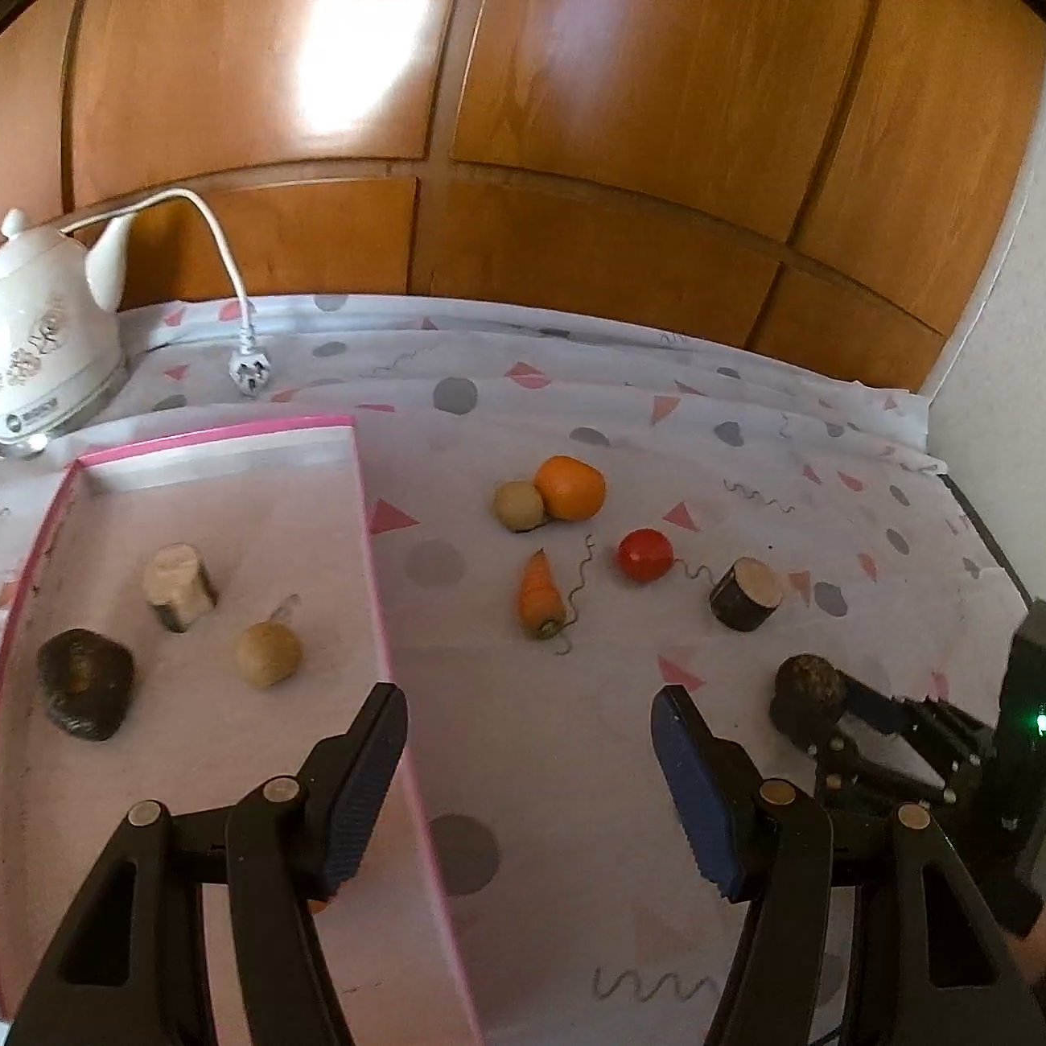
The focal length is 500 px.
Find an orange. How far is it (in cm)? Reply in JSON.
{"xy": [574, 488], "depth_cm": 26.5}
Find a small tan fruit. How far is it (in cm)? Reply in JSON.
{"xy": [520, 510], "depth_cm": 26.0}
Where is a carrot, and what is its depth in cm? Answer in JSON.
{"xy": [542, 615], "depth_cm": 21.6}
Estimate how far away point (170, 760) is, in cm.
14.3
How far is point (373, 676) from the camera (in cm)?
19.0
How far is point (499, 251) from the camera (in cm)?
39.3
